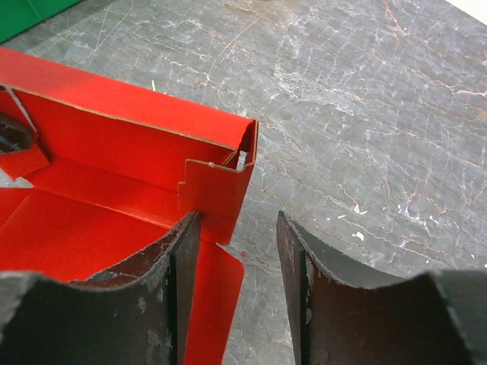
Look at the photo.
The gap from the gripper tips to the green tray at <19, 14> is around 330 millimetres.
